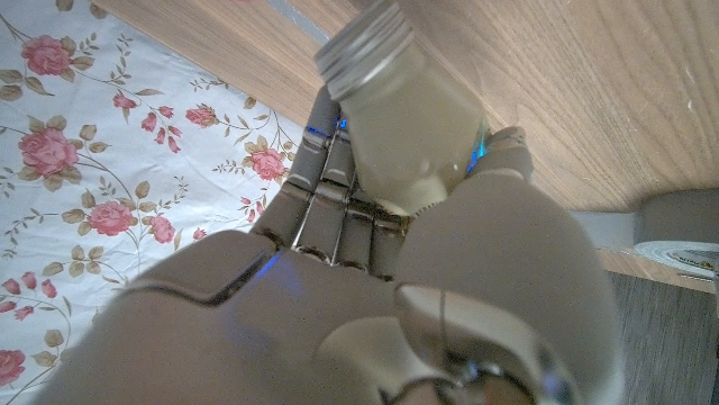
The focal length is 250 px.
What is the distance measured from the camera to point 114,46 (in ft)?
1.150

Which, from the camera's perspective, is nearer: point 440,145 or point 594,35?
point 440,145

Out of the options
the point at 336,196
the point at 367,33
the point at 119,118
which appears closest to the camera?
the point at 367,33

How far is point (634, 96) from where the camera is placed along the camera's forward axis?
172 mm

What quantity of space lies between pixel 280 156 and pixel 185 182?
156 mm

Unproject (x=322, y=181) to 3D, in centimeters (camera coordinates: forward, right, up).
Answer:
(11.3, -1.5, 1.1)

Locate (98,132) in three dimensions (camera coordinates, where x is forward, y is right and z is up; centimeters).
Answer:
(34.7, -35.9, 9.9)

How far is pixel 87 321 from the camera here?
1.179ft

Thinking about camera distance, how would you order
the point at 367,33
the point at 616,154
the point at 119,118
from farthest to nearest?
the point at 119,118, the point at 616,154, the point at 367,33

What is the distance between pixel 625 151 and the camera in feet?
0.730

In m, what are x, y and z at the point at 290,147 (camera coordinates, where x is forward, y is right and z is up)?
(0.474, -0.124, 0.107)

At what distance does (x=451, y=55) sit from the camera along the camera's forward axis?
196 mm

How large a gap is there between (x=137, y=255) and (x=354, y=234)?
0.429 m

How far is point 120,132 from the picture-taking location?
358mm

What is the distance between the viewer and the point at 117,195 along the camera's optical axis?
362 millimetres

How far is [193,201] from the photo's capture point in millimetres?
407

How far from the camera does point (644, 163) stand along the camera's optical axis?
0.228 meters

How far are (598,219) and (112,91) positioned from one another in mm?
703

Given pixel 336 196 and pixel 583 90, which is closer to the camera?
pixel 336 196

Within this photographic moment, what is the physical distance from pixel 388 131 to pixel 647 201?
1.200 ft

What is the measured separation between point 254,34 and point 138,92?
23.7cm

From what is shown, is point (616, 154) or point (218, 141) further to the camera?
point (218, 141)

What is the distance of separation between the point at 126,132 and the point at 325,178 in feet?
1.355
